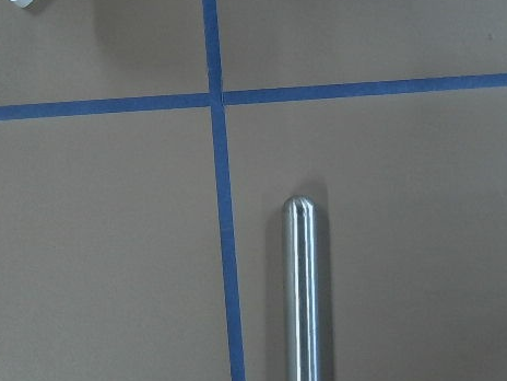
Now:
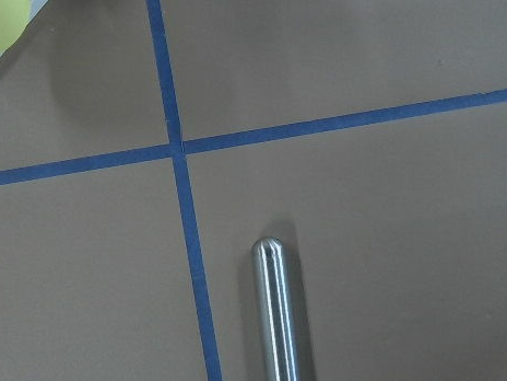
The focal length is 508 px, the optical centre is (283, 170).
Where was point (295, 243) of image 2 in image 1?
[326, 205]
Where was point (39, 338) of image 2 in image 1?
[65, 274]
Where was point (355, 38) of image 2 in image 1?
[407, 3]
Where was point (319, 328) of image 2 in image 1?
[341, 291]
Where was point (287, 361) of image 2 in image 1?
[309, 319]
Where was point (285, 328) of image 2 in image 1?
[309, 287]
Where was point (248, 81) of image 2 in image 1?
[294, 36]
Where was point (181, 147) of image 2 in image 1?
[221, 97]
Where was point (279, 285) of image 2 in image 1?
[307, 244]
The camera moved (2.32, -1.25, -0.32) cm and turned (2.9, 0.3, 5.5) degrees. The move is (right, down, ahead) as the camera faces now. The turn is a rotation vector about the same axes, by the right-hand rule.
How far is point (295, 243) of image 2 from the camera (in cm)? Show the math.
Match in image 1: (326, 205)
Lens distortion: small
Without the rotation = (326, 205) rotated by (-2.9, -0.3, -5.5) degrees = (328, 227)
Disparity in x = 328 - 295 = 33 px
Pixels from centre = 328 - 283 = 45 px
Depth = (focal length × move right - pixels from centre × move ahead) / disparity = (508 × 2.32 - 45 × (-0.32)) / 33 = (1178.56 - (-14.4)) / 33 = 1192.96 / 33 = 36.2 cm
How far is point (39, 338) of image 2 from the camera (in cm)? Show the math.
Match in image 1: (65, 274)
Lens distortion: small
Without the rotation = (65, 274) rotated by (-2.9, -0.3, -5.5) degrees = (71, 322)
Disparity in x = 71 - 39 = 32 px
Pixels from centre = 71 - 283 = -212 px
Depth = (focal length × move right - pixels from centre × move ahead) / disparity = (508 × 2.32 - (-212) × (-0.32)) / 32 = (1178.56 - 67.84) / 32 = 1110.72 / 32 = 34.7 cm
